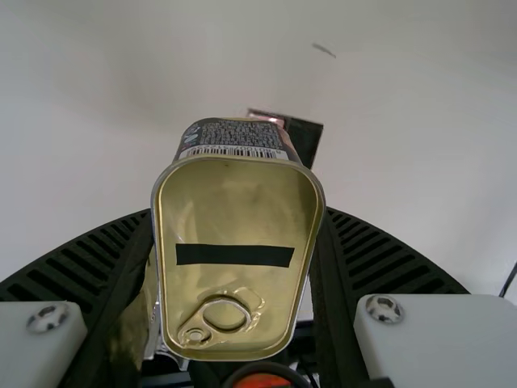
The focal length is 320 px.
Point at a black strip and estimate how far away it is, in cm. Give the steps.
Location: (189, 254)
Edges: (176, 254), (291, 256)
Size in pixels = √((291 − 176)² + (256 − 254)²) = 115 px
Physical size ≈ 4.1 cm
Distance = focal length × physical size ÷ size in pixels = 320 × 4.1 ÷ 115 = 11.4 cm
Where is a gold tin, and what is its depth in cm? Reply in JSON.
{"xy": [237, 217], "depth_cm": 10.6}
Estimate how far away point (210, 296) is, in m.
0.116
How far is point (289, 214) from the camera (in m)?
0.107
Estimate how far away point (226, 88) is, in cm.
23.5
